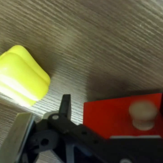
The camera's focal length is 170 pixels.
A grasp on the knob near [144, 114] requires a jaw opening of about 2.4 centimetres.
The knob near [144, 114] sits 15.4 centimetres from the camera.
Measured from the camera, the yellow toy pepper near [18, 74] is 15.8 centimetres away.
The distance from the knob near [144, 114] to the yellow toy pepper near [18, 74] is 12.4 centimetres.
